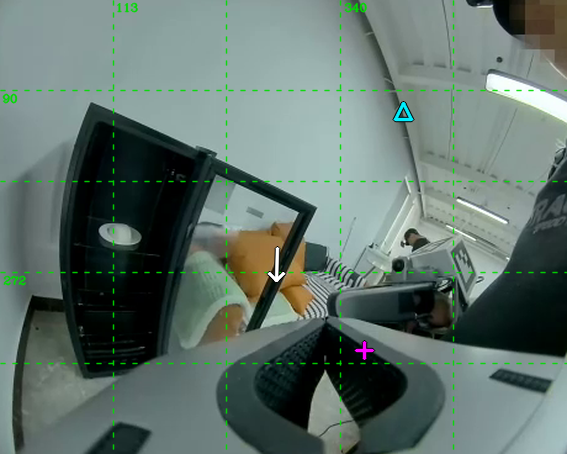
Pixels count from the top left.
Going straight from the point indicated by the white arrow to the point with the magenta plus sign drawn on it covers 0.63 m.
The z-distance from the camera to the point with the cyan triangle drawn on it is 2.04 m.
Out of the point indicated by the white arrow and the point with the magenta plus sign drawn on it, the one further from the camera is the point indicated by the white arrow.
